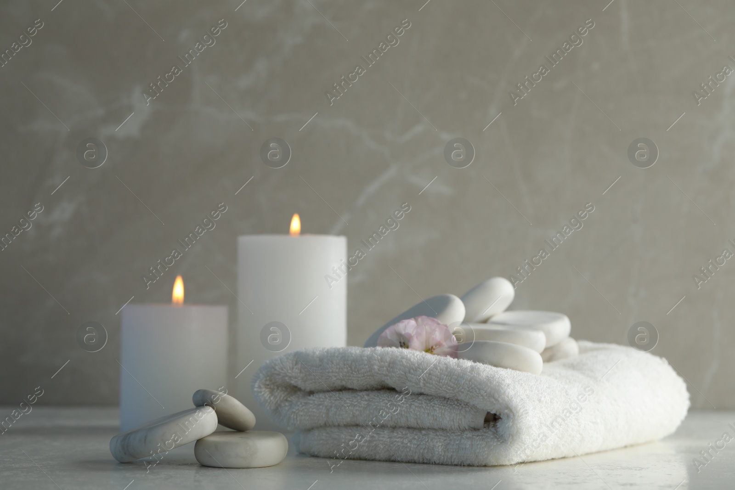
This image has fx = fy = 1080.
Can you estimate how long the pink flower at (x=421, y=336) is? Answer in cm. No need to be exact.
5
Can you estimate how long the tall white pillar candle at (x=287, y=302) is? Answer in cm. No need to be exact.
12
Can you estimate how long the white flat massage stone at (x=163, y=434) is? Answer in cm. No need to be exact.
6
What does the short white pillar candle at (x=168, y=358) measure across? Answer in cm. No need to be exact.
8
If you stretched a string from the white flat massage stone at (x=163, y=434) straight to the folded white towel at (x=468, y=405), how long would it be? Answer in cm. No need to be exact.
17
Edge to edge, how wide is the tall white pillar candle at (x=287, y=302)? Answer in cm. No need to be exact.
8
